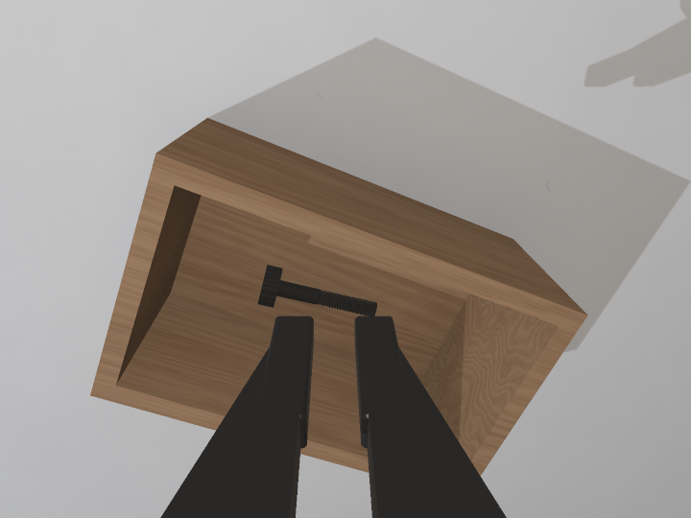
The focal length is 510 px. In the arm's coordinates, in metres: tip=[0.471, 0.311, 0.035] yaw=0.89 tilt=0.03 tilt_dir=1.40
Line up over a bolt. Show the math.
Bolt: at (309, 294)
Going straight down, the gripper lands at: (327, 193)
Offset right in the image ≈ -0.008 m
Offset up in the image ≈ -0.045 m
Image right, in the arm's axes = (cos(yaw), sin(yaw)) = (cos(0.89), sin(0.89)) = (0.629, 0.777)
Image up, in the arm's axes = (-sin(yaw), cos(yaw)) = (-0.777, 0.629)
Move = offset right × image right + offset up × image up = -0.008 × (0.629, 0.777) + (-0.045) × (-0.777, 0.629) = (0.030, -0.035) m
Goal = tip + move = (0.471, 0.311) + (0.030, -0.035) = (0.501, 0.276) m
Length of the move = √(0.030² + (-0.035)²) = 0.046 m
Lined up before moving (within 0.02 m)? 0.046 ≥ 0.02, so no
